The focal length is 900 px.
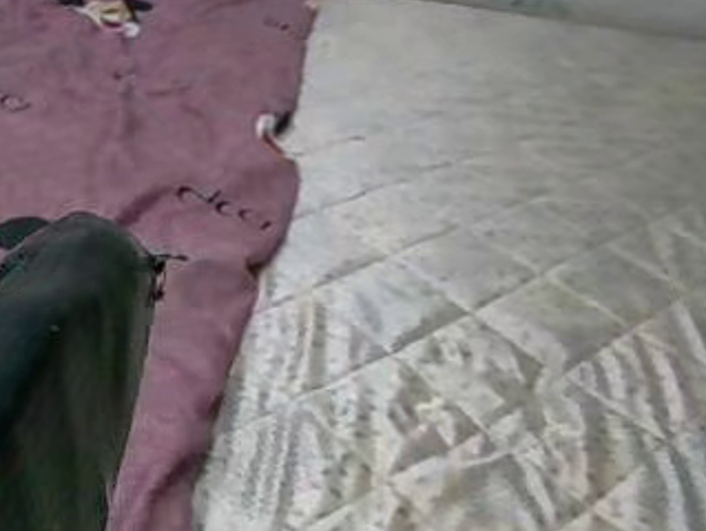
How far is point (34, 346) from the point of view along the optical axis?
72mm

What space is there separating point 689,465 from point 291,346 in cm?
30.7

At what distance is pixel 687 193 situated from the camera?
3.235 ft

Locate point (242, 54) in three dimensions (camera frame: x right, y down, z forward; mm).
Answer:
(-134, -256, 1092)

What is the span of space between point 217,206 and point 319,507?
32.9 cm

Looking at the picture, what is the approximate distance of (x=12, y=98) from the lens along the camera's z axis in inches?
36.95

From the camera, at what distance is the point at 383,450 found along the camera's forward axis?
630 mm

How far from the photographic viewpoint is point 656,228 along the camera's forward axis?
91.4 cm

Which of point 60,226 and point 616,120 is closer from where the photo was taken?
point 60,226

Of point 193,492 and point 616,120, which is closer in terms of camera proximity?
point 193,492

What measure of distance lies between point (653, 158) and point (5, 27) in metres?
0.775

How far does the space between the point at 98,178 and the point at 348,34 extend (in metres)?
0.536

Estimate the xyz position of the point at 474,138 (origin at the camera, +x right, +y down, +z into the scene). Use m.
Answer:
(0.140, -0.146, 1.035)

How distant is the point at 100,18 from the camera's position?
1105 mm

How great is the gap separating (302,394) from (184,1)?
0.713 metres

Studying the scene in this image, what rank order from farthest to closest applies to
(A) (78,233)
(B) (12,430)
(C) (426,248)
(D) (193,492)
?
(C) (426,248)
(D) (193,492)
(A) (78,233)
(B) (12,430)

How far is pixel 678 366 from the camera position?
74.0 cm

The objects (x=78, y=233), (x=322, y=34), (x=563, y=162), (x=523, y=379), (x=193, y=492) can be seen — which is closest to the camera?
(x=78, y=233)

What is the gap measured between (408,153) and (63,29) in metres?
0.442

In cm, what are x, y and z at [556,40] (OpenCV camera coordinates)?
(30.5, -33.6, 133.4)

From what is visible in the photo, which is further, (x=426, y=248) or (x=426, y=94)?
(x=426, y=94)

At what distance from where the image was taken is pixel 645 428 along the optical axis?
677mm

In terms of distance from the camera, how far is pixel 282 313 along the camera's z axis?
2.424 feet
